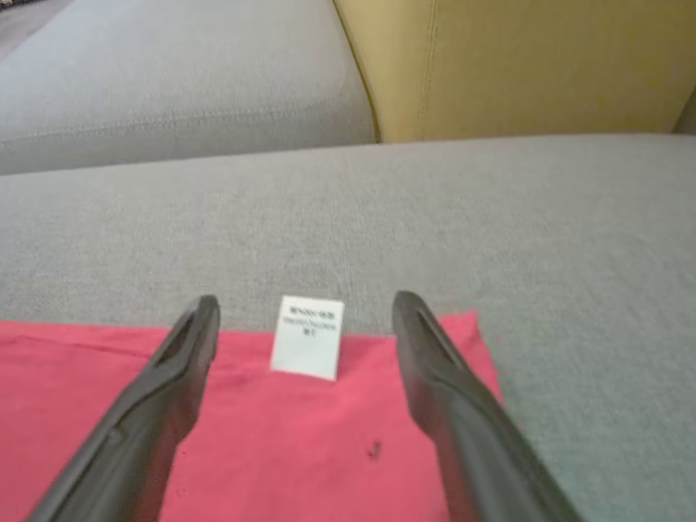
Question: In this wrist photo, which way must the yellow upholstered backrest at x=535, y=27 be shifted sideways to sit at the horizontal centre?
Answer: left

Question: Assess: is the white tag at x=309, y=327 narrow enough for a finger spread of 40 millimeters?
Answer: yep

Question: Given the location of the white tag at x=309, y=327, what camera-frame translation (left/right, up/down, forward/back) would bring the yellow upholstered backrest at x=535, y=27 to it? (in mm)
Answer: 199 to the left, 236 down, 179 back

